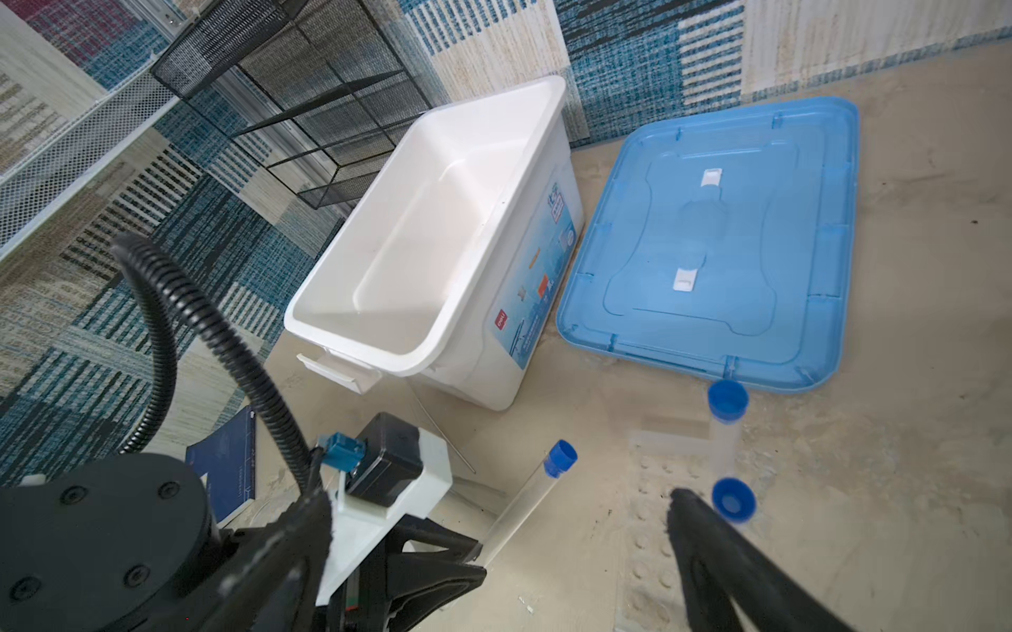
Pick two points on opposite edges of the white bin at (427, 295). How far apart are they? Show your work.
Physical size ≈ 26.1 cm
Edge pixels: (363, 196), (562, 276)
Apparent size = √((562 − 363)² + (276 − 196)²) = 214 px
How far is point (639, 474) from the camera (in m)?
0.31
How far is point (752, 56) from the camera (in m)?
0.45
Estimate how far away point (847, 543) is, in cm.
23.5
